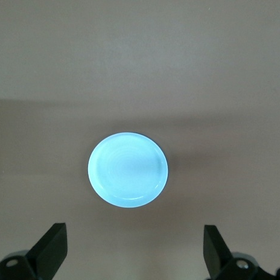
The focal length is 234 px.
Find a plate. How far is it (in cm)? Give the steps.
Position in the image: (128, 170)
Edges: (87, 170), (167, 170)
Size in pixels = 167 - 87 = 80 px
Physical size ≈ 18.6 cm
Distance = focal length * physical size / size in pixels = 234 * 18.6 / 80 = 54.4 cm
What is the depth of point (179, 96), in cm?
51.6
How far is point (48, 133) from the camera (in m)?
0.538
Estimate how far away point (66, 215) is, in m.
0.593
